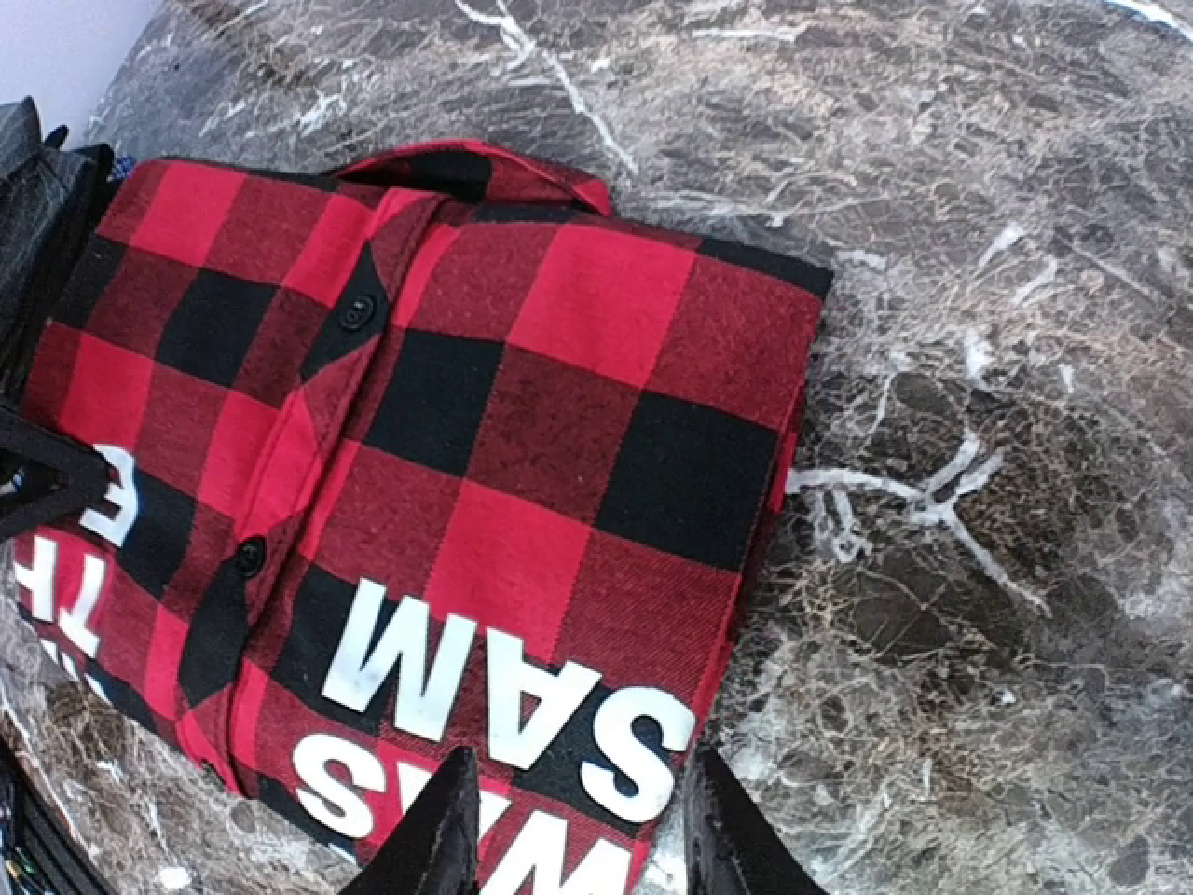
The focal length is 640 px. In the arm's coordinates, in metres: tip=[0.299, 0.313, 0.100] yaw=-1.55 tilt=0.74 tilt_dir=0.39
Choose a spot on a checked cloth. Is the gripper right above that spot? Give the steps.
Checked cloth: pixel (440, 427)
Going straight down, the gripper lands at: (659, 710)
Error right in the picture ≈ -0.057 m
Error up in the picture ≈ 0.075 m
Picture right, in the arm's axes = (cos(yaw), sin(yaw)) = (cos(-1.55), sin(-1.55)) = (0.021, -1.000)
Picture up, in the arm's axes = (-sin(yaw), cos(yaw)) = (1.000, 0.021)
Move = error right · picture right + error up · picture up = -0.057 · (0.021, -1.000) + 0.075 · (1.000, 0.021) = (0.074, 0.059) m
Target = tip + move = (0.299, 0.313) + (0.074, 0.059) = (0.373, 0.372) m
Distance to move = √(0.074² + 0.059²) = 0.095 m
Lined up (within 0.02 m)? 0.095 ≥ 0.02, so no
